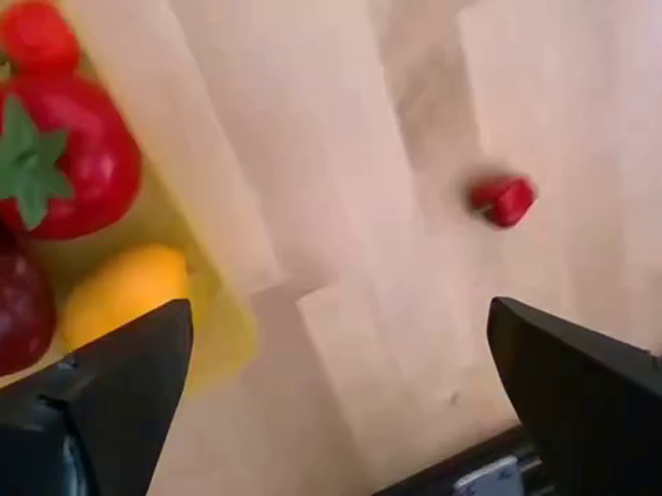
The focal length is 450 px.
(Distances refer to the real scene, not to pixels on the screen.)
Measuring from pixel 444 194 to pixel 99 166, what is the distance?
0.20 m

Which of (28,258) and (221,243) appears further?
(221,243)

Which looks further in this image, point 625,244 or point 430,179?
point 625,244

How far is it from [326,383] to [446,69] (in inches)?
8.43

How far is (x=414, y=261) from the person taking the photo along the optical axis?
29.9cm

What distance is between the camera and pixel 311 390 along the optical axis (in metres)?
0.31

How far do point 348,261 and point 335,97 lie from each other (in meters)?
0.10

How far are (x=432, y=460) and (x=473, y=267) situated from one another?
0.17m

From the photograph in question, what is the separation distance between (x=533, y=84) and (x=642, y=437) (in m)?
0.26

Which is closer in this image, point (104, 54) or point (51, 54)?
point (51, 54)

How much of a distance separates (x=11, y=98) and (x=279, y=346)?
7.88 inches

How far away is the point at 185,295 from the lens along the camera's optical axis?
0.686 ft

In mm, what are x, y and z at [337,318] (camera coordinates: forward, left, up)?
(296, -4, -47)

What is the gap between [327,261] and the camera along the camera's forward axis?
280mm

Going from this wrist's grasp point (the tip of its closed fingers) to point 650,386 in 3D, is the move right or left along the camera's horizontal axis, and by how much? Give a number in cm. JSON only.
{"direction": "right", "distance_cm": 4.5}

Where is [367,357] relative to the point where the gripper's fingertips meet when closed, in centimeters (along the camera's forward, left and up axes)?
(20.4, -2.3, -5.7)

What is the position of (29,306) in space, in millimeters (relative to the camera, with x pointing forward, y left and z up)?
(182, 130, -25)

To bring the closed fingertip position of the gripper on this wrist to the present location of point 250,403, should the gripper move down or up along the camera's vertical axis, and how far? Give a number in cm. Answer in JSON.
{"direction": "down", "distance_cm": 8.7}

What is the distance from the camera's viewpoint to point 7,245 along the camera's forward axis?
179mm

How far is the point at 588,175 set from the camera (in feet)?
1.03

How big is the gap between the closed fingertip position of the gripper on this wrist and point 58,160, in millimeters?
128

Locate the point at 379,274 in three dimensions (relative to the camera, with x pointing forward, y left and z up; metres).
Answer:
(0.295, -0.031, -0.017)

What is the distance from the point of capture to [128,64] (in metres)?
0.21

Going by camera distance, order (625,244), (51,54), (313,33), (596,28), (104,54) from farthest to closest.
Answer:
(625,244) > (596,28) > (313,33) > (104,54) > (51,54)

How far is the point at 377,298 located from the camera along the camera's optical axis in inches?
11.81

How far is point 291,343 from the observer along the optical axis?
11.54 inches

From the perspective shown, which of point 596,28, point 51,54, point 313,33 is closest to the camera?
point 51,54
